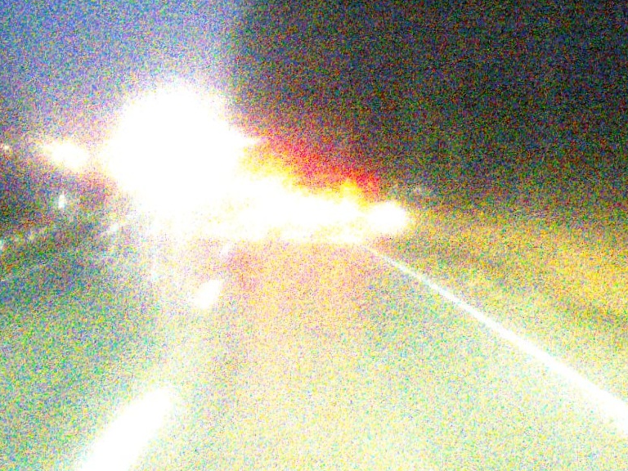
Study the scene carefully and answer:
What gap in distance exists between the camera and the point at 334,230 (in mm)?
30158

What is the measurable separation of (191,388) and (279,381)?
71 centimetres

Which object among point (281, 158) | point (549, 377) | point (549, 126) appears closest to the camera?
point (549, 377)

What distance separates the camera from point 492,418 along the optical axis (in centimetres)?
884

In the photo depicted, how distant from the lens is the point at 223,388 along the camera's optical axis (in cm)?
1004

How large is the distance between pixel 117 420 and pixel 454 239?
2315 centimetres

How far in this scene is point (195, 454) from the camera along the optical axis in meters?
7.96

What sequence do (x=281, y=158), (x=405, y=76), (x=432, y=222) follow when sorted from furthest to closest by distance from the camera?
(x=405, y=76) > (x=432, y=222) > (x=281, y=158)

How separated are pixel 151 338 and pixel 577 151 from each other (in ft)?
81.9

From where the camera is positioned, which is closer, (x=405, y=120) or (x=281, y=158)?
(x=281, y=158)

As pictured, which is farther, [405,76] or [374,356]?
[405,76]

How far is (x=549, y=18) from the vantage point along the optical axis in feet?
134

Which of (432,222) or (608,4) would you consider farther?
(432,222)

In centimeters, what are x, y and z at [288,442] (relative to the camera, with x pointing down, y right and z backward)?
(123, -16, -831)

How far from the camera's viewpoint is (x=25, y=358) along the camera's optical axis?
11.8 m

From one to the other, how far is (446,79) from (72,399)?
41.5 metres

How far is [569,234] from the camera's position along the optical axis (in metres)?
24.7

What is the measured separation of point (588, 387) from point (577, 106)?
28.0 metres

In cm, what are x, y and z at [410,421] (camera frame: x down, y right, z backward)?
(119, 65, -889)

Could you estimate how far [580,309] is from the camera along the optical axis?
1562 centimetres

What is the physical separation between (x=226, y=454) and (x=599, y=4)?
67.6 ft

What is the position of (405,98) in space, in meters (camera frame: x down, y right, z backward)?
(-5.61, 3.94, -56.72)

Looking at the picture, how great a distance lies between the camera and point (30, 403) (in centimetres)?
945
